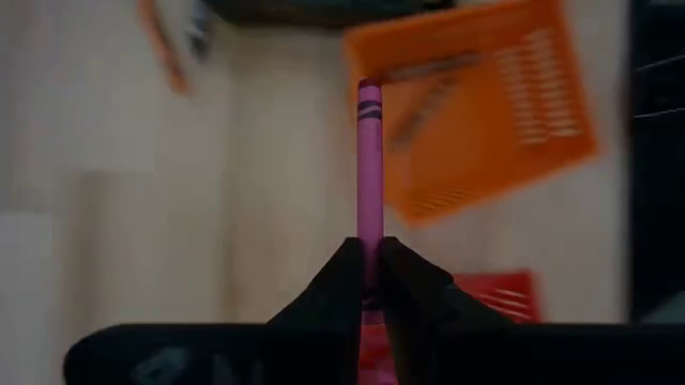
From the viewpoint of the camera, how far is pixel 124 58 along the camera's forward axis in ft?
0.692

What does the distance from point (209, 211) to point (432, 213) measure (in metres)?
0.138

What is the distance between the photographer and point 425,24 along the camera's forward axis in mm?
198

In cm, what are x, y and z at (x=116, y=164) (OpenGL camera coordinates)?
(-13.8, 1.9, -20.8)

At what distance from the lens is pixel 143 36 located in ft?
0.701

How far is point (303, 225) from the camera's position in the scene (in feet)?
0.770

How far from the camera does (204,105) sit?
0.728 feet

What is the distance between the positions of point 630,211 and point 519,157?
0.432 ft

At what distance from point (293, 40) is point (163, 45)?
0.270 feet

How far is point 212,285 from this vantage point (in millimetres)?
219

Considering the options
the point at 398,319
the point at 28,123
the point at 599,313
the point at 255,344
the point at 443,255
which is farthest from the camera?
the point at 599,313

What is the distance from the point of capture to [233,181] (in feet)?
0.737

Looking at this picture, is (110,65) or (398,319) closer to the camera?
(398,319)

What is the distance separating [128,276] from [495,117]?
0.277 metres

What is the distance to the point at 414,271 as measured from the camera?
0.265ft

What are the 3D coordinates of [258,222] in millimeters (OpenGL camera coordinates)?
(-57, -18, -227)

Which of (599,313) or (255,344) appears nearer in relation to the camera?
(255,344)
